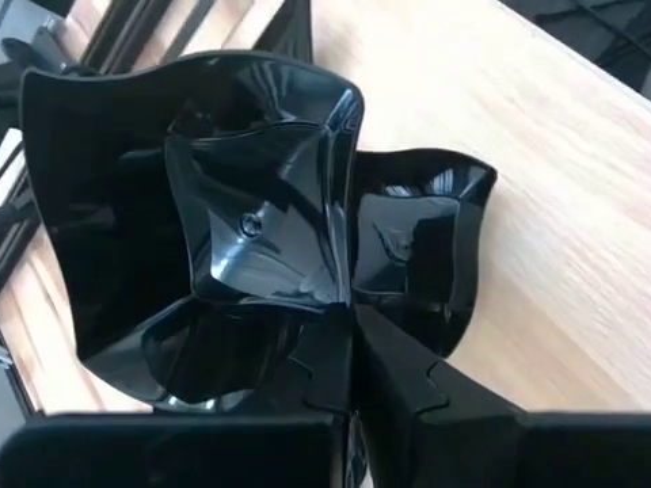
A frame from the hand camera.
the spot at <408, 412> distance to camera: 6 centimetres
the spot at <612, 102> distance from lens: 21 centimetres
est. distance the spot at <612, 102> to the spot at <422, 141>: 9 centimetres
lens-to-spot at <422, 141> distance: 25 centimetres
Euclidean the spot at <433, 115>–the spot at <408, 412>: 21 centimetres
